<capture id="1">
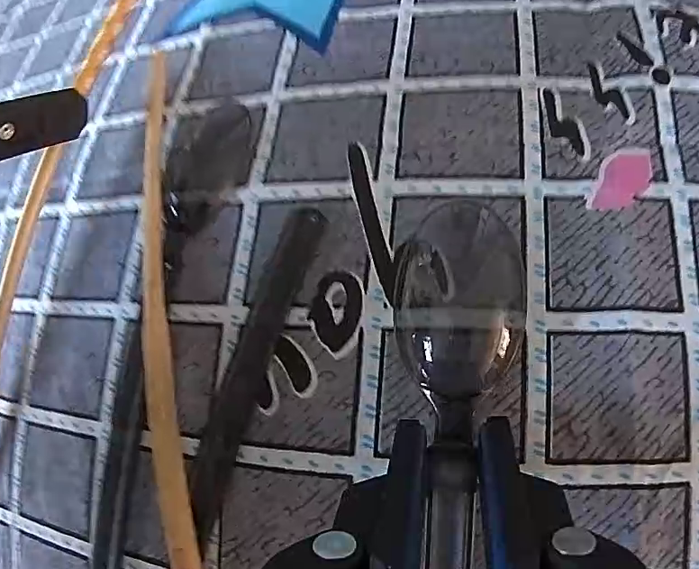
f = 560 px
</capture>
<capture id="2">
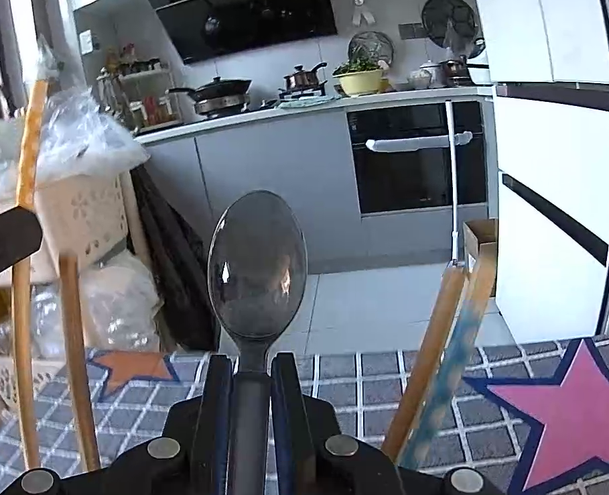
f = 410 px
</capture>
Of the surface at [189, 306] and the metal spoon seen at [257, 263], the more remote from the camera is the surface at [189, 306].
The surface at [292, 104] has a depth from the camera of 1720 mm.
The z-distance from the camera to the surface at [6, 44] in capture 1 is 278 mm.
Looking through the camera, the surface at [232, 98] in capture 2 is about 1910 mm away.
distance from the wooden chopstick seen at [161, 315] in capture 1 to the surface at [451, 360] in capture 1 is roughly 91 mm
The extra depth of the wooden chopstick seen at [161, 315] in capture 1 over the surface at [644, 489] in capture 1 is 53 mm.
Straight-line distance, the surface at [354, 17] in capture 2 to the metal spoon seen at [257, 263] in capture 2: 2239 mm.
